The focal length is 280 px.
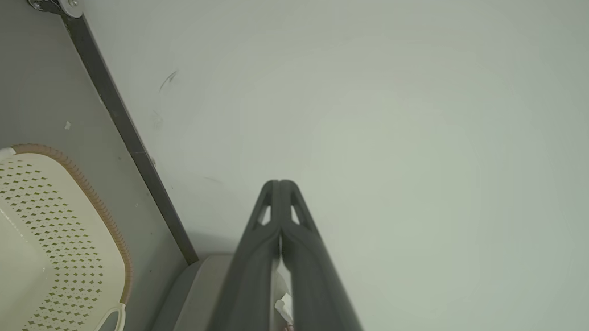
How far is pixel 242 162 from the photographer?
2.137 feet

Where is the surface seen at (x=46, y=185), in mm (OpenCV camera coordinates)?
(-346, 29, 369)

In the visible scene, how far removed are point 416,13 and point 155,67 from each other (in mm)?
482

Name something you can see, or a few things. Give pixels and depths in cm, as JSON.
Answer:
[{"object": "basket", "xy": [28, 248], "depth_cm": 41.1}]

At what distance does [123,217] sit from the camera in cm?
63.2

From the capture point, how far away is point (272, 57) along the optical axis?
0.500 metres

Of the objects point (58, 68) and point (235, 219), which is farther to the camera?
point (235, 219)

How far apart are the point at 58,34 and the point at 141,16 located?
0.542 ft

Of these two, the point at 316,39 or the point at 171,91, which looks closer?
the point at 316,39

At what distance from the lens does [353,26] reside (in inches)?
17.54

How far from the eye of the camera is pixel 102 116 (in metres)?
0.583

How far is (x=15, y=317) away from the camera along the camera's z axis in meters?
0.366

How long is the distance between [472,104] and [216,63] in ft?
1.496

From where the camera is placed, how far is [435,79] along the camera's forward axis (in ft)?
1.467

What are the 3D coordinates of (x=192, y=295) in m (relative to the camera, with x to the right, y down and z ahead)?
(-0.234, 0.302, 0.648)

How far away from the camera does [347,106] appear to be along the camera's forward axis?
0.498m

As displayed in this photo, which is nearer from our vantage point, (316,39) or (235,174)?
(316,39)

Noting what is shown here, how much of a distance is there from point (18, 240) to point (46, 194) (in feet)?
0.325
